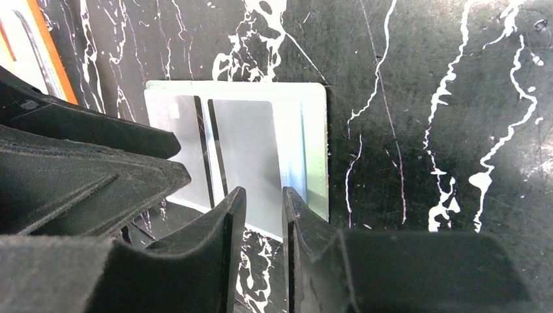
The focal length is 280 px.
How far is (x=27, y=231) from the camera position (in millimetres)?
117

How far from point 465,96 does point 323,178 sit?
0.07 m

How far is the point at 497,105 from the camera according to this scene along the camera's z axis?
0.10m

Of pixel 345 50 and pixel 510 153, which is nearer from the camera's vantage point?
pixel 510 153

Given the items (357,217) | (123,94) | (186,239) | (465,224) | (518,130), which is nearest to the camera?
(186,239)

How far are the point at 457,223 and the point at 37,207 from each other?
0.604 feet

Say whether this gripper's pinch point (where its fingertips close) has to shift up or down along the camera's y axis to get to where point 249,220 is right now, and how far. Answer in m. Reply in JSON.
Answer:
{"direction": "down", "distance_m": 0.024}

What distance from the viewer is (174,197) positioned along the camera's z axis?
0.26 meters

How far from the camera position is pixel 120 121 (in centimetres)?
17.0

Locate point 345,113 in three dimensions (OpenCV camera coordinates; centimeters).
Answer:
(3.3, -2.2, 13.6)

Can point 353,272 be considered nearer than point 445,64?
Yes

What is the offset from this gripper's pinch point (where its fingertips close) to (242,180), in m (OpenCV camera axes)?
(-0.015, -0.004, 0.035)

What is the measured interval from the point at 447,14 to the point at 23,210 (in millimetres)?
188

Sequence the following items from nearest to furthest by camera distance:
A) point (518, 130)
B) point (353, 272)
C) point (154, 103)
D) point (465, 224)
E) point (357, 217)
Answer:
point (353, 272)
point (518, 130)
point (465, 224)
point (357, 217)
point (154, 103)

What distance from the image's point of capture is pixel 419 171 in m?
0.12

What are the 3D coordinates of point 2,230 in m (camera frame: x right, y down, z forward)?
(-0.115, 0.030, 0.117)

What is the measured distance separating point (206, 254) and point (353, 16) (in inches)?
4.33

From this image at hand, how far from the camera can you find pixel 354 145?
13.9cm

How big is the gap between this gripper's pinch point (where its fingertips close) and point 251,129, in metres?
0.04

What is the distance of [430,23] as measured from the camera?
0.341ft

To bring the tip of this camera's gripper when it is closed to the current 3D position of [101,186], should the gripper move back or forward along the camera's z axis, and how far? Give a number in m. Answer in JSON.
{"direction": "back", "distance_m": 0.018}

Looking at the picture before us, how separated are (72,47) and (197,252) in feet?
1.13

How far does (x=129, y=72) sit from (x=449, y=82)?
0.803ft

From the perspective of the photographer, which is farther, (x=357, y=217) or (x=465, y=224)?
(x=357, y=217)

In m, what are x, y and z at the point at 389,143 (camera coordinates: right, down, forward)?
(0.051, -0.007, 0.128)

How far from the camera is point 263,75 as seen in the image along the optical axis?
0.16m

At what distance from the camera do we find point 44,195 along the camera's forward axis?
12.3cm
